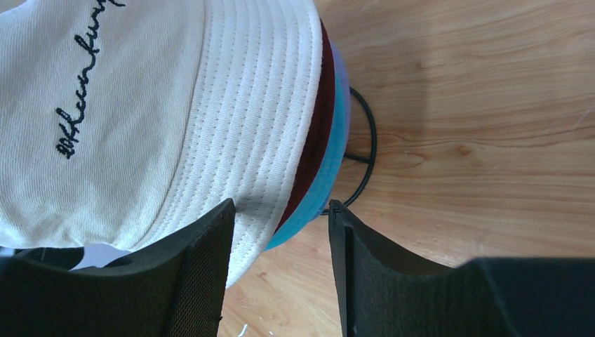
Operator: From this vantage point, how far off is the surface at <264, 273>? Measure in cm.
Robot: roughly 40.3 cm
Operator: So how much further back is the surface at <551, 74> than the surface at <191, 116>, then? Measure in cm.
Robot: roughly 3.2 cm
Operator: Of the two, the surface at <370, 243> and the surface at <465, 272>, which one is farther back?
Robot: the surface at <370, 243>
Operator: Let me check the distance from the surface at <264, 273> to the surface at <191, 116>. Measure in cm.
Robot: roughly 30.1 cm
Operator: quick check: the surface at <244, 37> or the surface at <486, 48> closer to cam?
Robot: the surface at <244, 37>
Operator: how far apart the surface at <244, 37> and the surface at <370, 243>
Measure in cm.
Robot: roughly 12.0 cm
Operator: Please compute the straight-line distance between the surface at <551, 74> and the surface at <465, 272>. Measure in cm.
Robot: roughly 21.8 cm
